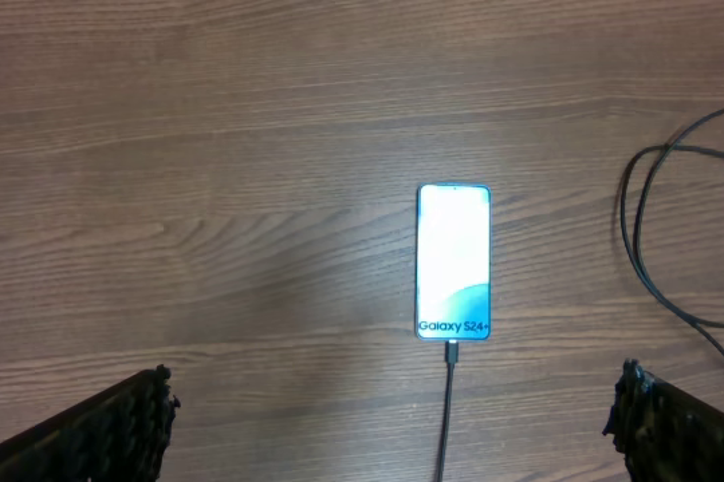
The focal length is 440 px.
Looking at the picture, what's the actual width of the phone at pixel column 453, row 205, in cm?
Roughly 7.4 centimetres.
What's the real length of the phone at pixel column 453, row 205, longest dimension, in cm?
Roughly 15.8 centimetres.
